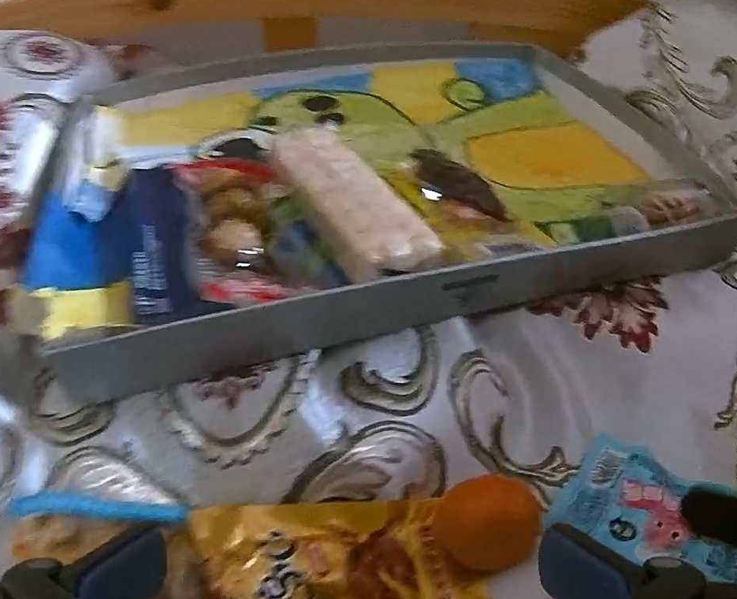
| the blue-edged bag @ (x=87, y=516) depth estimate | 17.6 cm |
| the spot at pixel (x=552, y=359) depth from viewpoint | 24.7 cm |
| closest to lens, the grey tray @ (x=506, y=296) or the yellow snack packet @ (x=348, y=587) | the yellow snack packet |
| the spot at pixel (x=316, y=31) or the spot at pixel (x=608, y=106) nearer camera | the spot at pixel (x=608, y=106) |
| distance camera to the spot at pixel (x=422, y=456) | 21.1 cm |
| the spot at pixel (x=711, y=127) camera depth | 36.4 cm |
